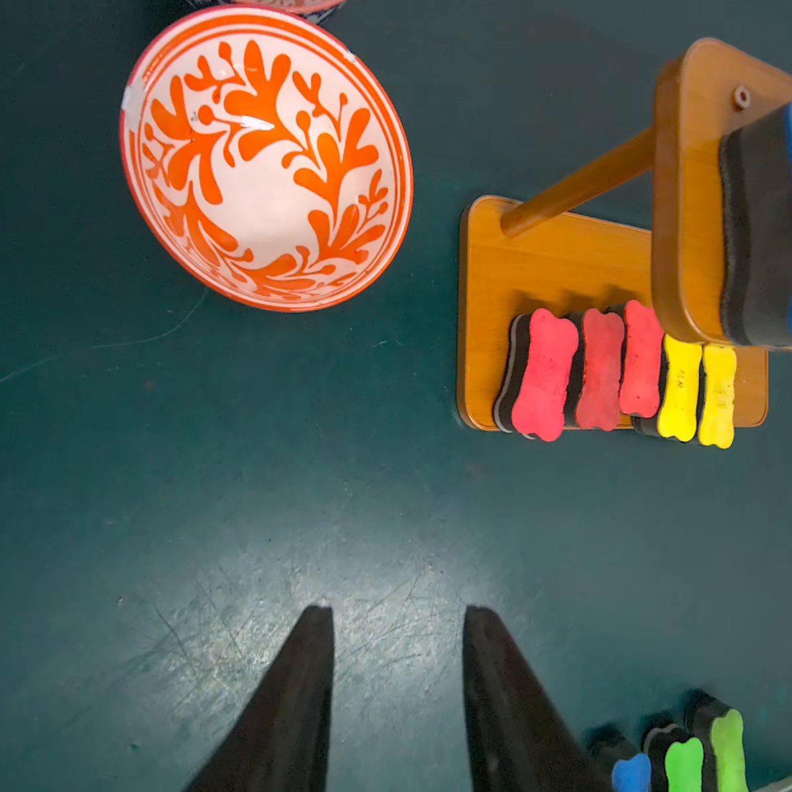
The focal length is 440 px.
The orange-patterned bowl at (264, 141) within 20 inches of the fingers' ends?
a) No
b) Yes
b)
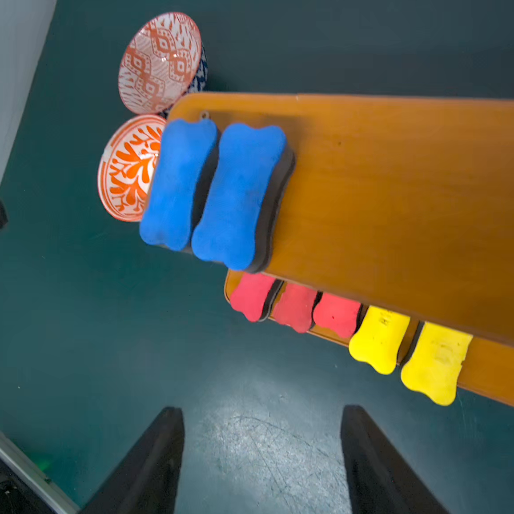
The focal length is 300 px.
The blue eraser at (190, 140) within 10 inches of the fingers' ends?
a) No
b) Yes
b)
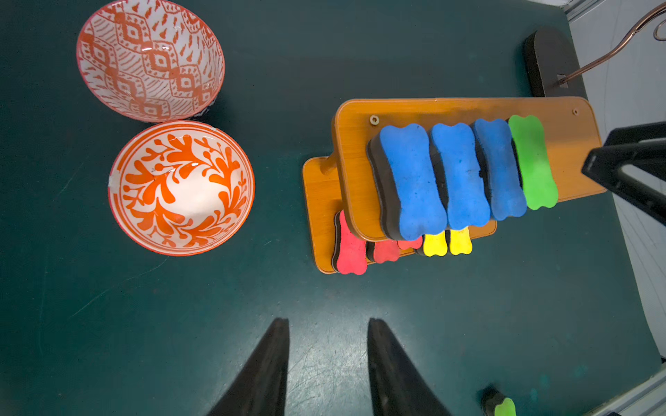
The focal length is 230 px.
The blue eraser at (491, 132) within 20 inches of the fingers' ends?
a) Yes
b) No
a)
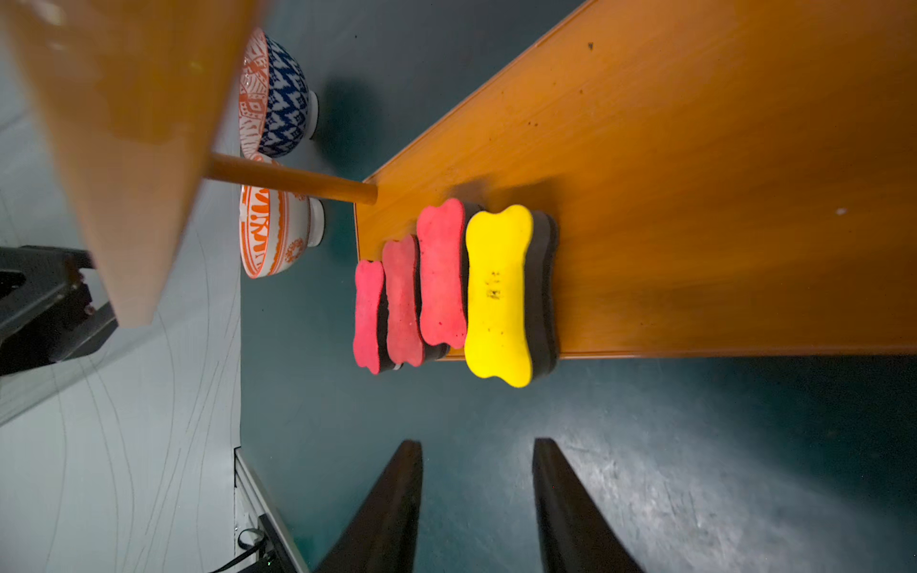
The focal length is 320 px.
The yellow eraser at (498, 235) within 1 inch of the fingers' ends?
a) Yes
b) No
b)
